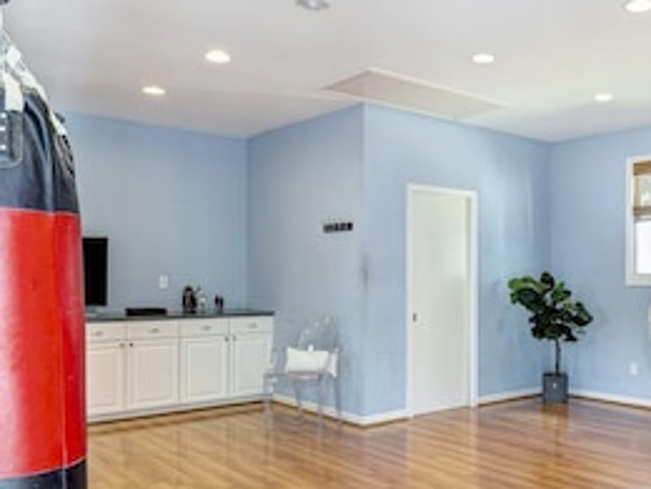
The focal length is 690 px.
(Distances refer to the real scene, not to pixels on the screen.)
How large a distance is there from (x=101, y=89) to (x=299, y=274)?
2.13 meters

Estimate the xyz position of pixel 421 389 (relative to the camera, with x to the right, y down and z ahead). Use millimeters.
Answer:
(858, 1273, 5947)

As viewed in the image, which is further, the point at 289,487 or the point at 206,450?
the point at 206,450

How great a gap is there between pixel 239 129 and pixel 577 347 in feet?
12.8

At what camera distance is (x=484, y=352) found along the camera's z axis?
20.8 ft

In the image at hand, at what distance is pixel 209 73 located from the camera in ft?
17.0

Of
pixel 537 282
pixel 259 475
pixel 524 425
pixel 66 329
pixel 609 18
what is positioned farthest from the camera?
pixel 537 282

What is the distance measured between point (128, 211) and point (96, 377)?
61.6 inches

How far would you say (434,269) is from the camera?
6092 millimetres

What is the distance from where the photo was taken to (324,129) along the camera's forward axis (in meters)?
6.21

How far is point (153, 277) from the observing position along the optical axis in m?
6.98

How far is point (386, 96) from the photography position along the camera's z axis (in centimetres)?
538

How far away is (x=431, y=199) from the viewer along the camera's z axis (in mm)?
6062

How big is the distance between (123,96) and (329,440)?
3.12m

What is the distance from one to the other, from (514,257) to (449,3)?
356 cm

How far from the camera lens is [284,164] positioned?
22.4 feet

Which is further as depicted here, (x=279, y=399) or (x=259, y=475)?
(x=279, y=399)

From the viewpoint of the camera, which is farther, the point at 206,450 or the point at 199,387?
the point at 199,387

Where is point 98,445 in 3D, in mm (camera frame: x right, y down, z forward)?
(-1535, 1445, 5381)

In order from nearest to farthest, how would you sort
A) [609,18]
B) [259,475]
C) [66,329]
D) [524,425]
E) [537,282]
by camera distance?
[66,329] < [609,18] < [259,475] < [524,425] < [537,282]

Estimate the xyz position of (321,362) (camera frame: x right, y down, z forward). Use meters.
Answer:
(0.01, 0.96, 5.73)

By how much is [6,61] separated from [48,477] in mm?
808

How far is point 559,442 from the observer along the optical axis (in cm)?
478
